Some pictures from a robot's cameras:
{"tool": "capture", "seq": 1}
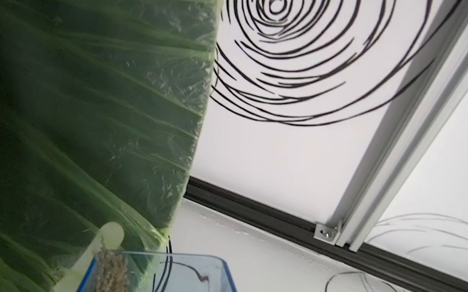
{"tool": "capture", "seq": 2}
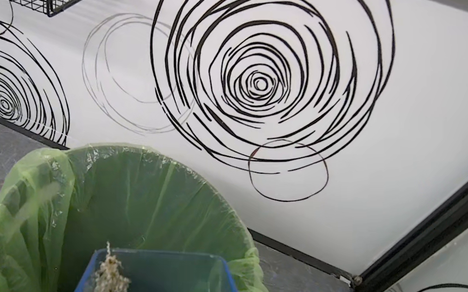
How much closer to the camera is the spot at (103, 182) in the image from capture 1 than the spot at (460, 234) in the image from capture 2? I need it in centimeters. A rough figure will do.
33 centimeters
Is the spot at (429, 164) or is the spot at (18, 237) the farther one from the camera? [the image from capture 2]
the spot at (429, 164)
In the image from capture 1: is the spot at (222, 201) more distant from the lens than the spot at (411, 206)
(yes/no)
yes
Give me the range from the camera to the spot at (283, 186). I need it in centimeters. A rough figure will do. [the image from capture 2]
59 centimeters
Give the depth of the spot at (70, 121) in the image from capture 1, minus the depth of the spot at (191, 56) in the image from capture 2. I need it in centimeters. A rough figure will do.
-29 centimeters
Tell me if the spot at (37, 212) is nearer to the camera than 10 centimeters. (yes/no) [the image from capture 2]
no
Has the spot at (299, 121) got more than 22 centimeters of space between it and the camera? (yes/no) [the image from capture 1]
yes
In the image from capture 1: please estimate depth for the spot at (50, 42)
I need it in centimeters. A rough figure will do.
20 centimeters
